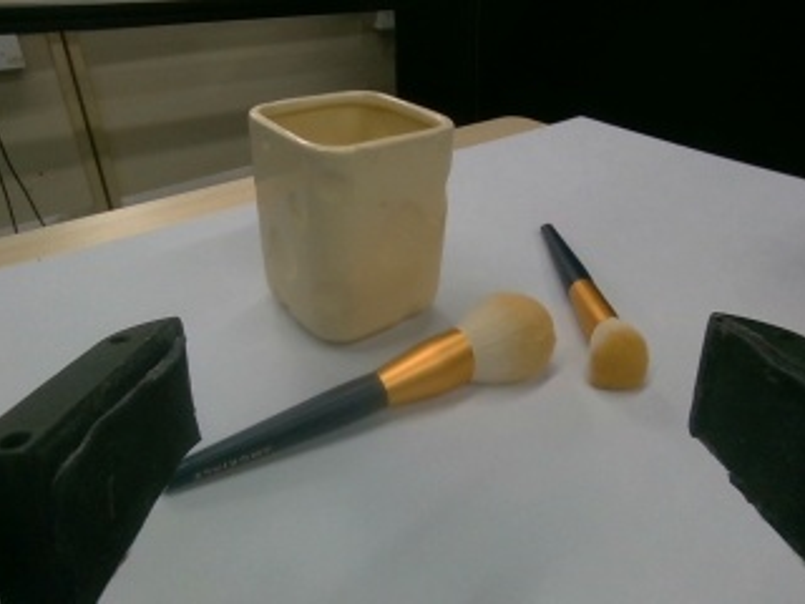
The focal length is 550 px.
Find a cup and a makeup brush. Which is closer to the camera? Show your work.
Cup: pixel (353, 149), depth ≈ 22.7 cm
Makeup brush: pixel (496, 348), depth ≈ 25.5 cm
Comparison: 22.7 < 25.5
Closer: cup
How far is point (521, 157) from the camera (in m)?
0.540
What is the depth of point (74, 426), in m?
0.063
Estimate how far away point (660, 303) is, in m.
0.336
